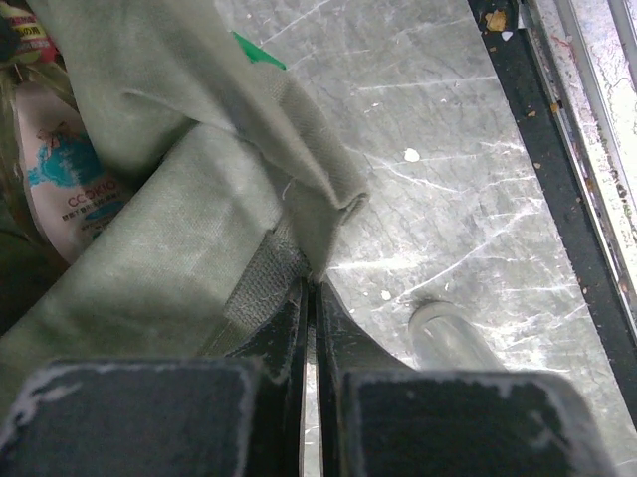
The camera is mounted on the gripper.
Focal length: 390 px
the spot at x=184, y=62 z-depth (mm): 145
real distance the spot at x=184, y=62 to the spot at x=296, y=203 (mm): 68
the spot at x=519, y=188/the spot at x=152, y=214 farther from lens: spot at x=519, y=188
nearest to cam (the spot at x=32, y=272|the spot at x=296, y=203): spot at x=296, y=203
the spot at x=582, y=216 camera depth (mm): 291
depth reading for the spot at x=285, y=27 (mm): 259
